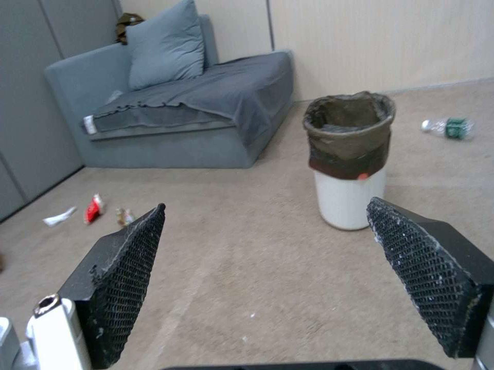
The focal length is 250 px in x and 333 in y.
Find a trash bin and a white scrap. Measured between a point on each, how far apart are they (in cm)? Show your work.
Trash bin: at (350, 159), depth ~ 64.1 cm
White scrap: at (59, 216), depth ~ 118.5 cm
Difference in the image plane ~ 116.8 cm
Depth difference = 118.5 - 64.1 = 54.4 cm
Distance = sqrt(difference in the image plane**2 + depth difference**2) = sqrt(116.8**2 + 54.4**2) = 128.8 cm
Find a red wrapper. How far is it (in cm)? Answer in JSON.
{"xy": [95, 208], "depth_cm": 109.5}
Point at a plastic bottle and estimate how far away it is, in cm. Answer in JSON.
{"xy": [447, 127], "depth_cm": 95.3}
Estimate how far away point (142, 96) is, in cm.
142.4
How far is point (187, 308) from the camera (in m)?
0.639
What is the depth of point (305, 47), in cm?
154.6
